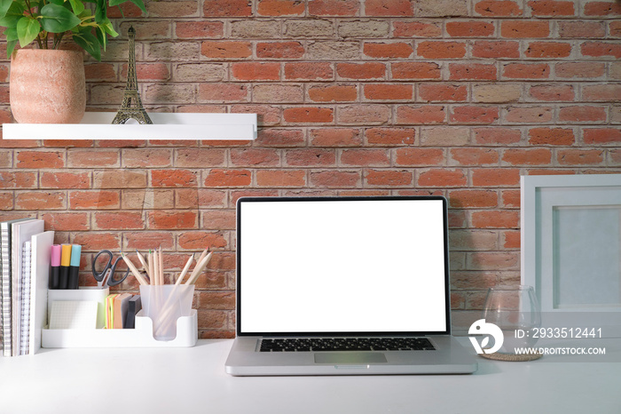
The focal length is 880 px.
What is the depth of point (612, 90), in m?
1.59
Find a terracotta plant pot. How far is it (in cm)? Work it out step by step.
Position in the image: (47, 86)
Edges: (11, 67), (85, 106)
Apparent size = sqrt((85 - 11)^2 + (106 - 67)^2) = 84 px
True size ≈ 14.1 cm
Depth = focal length * true size / apparent size = 880 * 14.1 / 84 = 147.7 cm
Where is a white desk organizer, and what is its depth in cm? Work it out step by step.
Position in the image: (119, 334)
Edges: (44, 327), (197, 334)
Apparent size = sqrt((197 - 44)^2 + (334 - 327)^2) = 153 px
True size ≈ 26.1 cm
Depth = focal length * true size / apparent size = 880 * 26.1 / 153 = 150.1 cm
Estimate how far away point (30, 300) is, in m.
1.47
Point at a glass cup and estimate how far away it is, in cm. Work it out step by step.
Position in the image: (514, 315)
Edges: (505, 287), (522, 346)
Apparent size = sqrt((522 - 505)^2 + (346 - 287)^2) = 61 px
True size ≈ 10.2 cm
Depth = focal length * true size / apparent size = 880 * 10.2 / 61 = 147.1 cm
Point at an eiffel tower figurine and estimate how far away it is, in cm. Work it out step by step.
Position in the image: (131, 91)
Edges: (131, 26), (131, 118)
Apparent size = 118 - 26 = 92 px
True size ≈ 15.9 cm
Depth = focal length * true size / apparent size = 880 * 15.9 / 92 = 152.1 cm
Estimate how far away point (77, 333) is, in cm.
149.6
